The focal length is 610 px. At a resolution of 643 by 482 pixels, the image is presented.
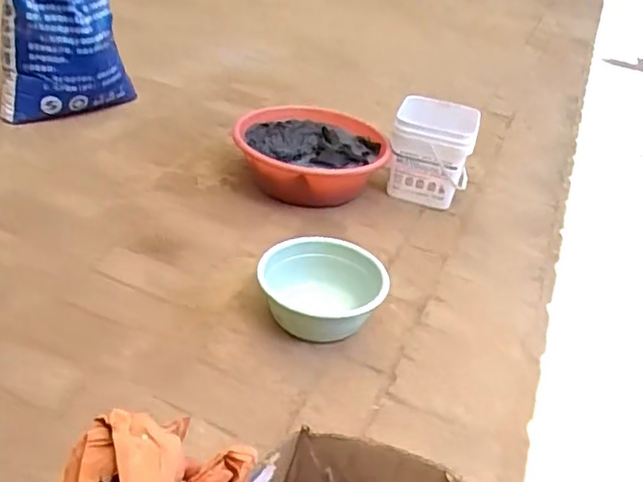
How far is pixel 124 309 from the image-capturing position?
125.2 centimetres

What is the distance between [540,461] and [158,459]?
2.978 ft

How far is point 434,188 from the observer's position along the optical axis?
173.4 cm

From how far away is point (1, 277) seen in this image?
1.317 metres

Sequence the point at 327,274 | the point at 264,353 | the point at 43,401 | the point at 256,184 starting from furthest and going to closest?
1. the point at 256,184
2. the point at 327,274
3. the point at 264,353
4. the point at 43,401

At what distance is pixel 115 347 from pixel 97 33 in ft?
3.657

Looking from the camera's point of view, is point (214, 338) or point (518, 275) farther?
point (518, 275)

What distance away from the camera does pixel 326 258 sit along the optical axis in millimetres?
1336

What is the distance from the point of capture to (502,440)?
1085 millimetres

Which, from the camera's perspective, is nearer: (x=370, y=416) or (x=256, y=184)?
(x=370, y=416)

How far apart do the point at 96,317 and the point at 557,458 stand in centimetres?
91.0

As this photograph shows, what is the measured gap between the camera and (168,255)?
1478 millimetres

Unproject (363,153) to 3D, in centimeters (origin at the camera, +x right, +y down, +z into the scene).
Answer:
(12.3, -25.7, 177.8)

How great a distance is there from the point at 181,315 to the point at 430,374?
52.6cm

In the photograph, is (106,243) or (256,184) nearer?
(106,243)

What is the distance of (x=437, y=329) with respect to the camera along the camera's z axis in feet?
4.378

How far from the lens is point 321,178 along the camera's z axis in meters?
1.596

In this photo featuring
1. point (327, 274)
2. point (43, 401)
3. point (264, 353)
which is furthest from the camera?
point (327, 274)

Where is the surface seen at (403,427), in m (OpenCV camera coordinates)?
(0.146, 0.334, 1.083)

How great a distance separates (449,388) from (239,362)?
41.4 centimetres

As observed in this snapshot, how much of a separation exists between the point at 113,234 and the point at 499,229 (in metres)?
1.034

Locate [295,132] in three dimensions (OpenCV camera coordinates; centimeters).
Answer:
(-7.7, -32.7, 182.1)

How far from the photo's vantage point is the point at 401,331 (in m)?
1.315
